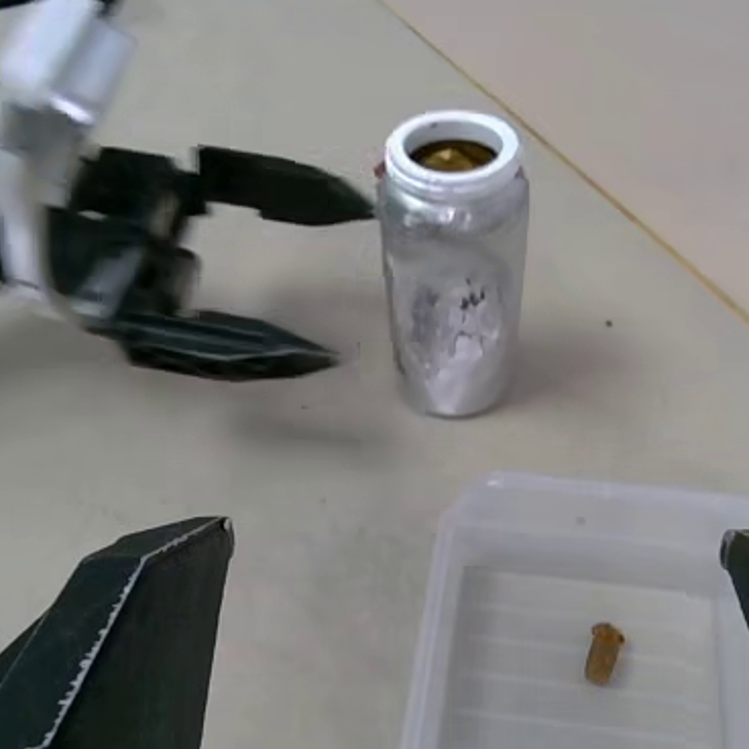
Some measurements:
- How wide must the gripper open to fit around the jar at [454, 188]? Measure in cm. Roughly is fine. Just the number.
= 5
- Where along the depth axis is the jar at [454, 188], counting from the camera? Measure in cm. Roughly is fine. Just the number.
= 26
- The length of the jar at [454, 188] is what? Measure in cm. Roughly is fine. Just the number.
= 11
